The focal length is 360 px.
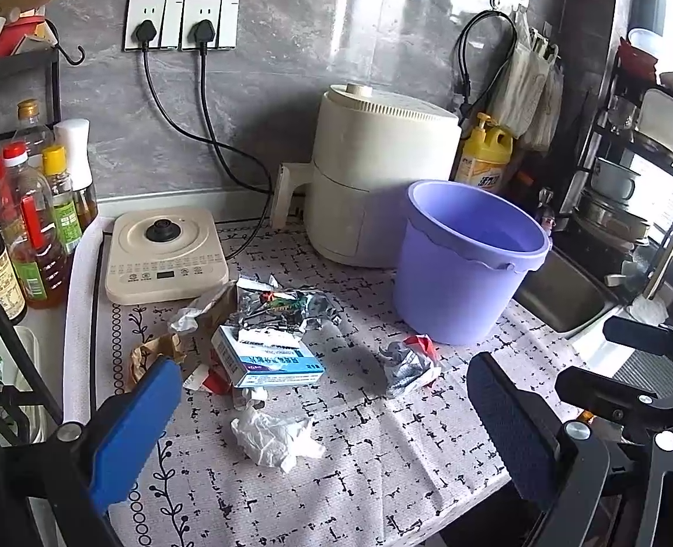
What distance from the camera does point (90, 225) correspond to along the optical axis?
0.46m

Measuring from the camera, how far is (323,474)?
293 mm

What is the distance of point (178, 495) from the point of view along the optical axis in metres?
0.24

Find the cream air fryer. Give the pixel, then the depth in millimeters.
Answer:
(381, 174), 470 millimeters

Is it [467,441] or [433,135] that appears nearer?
[467,441]

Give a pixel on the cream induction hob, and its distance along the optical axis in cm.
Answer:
[164,256], 46.4 cm

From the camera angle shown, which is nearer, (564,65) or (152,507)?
(152,507)

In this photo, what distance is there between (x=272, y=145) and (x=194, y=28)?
0.25 meters

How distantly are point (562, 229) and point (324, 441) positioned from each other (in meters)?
0.85

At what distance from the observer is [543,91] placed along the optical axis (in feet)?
2.29

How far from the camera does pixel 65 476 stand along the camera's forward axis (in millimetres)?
51

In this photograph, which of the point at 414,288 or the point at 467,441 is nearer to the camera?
the point at 467,441

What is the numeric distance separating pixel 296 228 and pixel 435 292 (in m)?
0.31

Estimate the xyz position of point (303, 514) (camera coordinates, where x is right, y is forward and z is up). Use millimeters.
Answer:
(-26, 257, -206)

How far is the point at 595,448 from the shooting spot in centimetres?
6.3

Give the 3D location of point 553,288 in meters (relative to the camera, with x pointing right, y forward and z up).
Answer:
(0.542, 0.784, -0.043)

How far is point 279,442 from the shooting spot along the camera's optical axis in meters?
0.29

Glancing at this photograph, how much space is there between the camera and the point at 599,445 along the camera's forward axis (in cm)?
6.4

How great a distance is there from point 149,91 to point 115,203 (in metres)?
0.20
